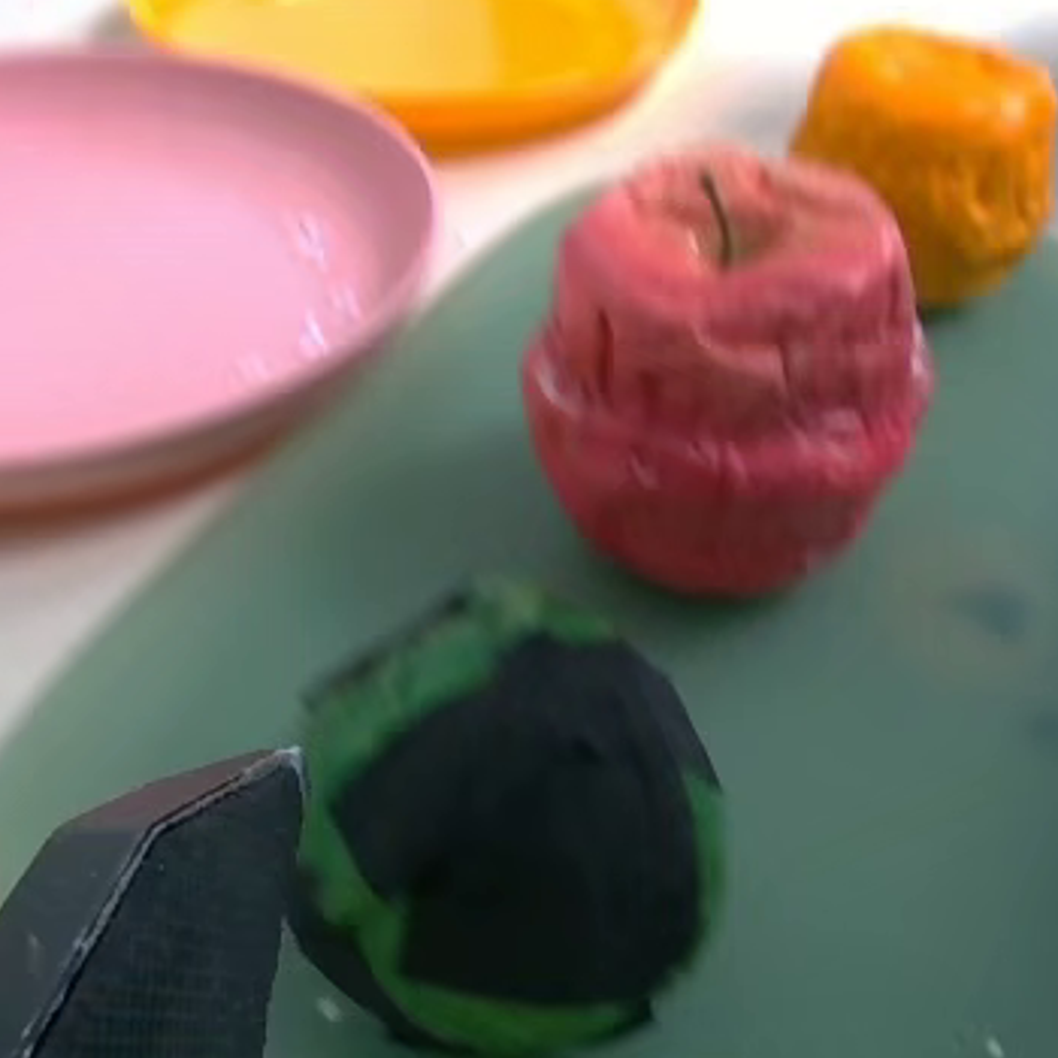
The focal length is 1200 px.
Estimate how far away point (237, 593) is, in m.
0.23
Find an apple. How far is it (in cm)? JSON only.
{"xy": [723, 373], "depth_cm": 19.2}
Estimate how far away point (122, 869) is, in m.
0.07
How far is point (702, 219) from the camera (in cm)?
20.4
